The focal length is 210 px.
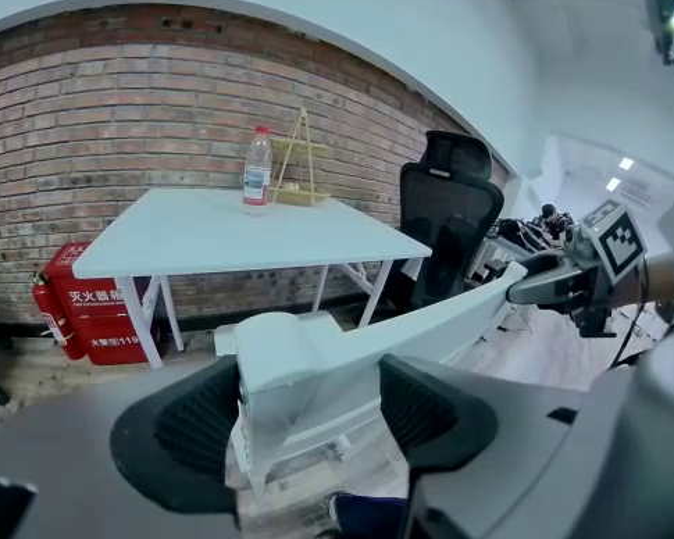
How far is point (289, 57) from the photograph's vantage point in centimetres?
57.9

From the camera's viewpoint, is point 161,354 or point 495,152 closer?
point 161,354

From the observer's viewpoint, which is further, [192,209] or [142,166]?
[142,166]

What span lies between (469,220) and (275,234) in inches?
30.07

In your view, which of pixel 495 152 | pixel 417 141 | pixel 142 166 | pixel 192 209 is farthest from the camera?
pixel 495 152

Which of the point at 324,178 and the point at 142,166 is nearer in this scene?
the point at 142,166

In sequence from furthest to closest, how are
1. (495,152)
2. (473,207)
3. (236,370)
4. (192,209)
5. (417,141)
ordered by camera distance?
(495,152), (417,141), (473,207), (192,209), (236,370)

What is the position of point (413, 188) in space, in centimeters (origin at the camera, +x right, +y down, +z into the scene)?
(37.4, -38.3, 95.4)

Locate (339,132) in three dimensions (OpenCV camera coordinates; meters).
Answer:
(0.027, -0.630, 0.862)

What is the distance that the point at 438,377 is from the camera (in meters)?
0.070

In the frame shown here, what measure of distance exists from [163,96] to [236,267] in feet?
2.414

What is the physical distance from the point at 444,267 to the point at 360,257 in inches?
26.79

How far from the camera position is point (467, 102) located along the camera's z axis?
1.019m

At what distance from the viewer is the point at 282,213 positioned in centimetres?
58.9

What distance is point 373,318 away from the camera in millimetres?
1456

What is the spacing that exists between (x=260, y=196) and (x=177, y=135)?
0.482 metres

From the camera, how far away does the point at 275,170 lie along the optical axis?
31.01 inches

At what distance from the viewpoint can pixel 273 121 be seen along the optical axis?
69.0 centimetres

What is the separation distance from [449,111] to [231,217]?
1.412m

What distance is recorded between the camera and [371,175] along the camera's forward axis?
1081mm

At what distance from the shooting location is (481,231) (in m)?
0.773

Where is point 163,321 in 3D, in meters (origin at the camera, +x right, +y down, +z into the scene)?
(-0.865, 0.283, 0.846)

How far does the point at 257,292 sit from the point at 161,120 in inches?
35.17
